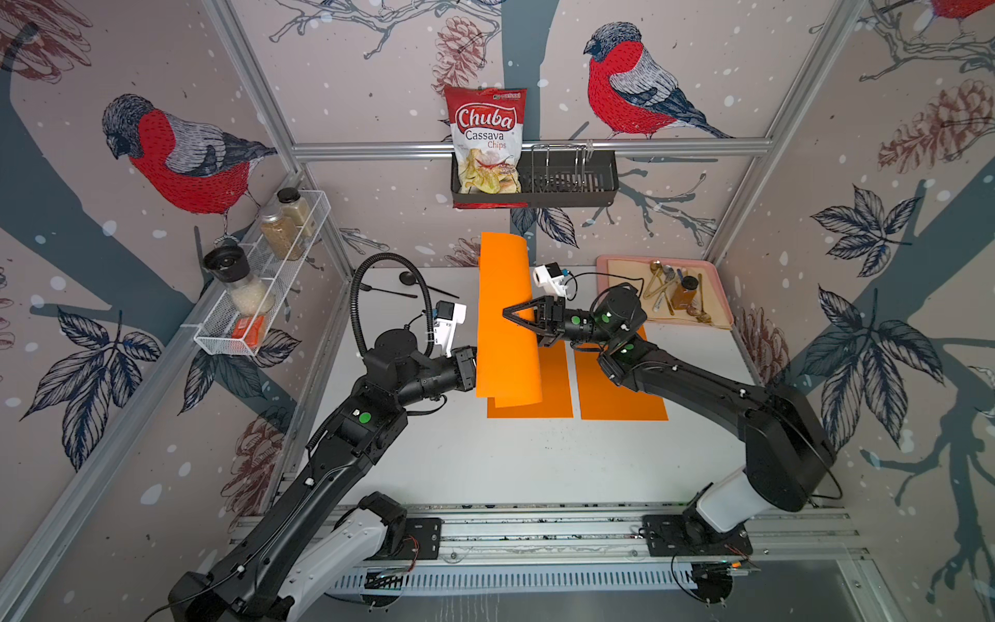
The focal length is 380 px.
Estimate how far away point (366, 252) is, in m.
1.227
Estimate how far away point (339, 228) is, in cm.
116.1
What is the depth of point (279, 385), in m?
0.920
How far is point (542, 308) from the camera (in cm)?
63.4
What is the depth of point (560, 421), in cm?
90.7
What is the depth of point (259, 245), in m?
0.785
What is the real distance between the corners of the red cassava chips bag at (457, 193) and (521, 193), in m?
0.154
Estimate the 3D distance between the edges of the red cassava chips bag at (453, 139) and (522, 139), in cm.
15.7
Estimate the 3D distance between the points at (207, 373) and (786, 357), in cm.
127.6
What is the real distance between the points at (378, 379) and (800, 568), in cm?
91.7
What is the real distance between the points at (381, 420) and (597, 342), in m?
0.369
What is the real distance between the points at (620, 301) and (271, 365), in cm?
81.3
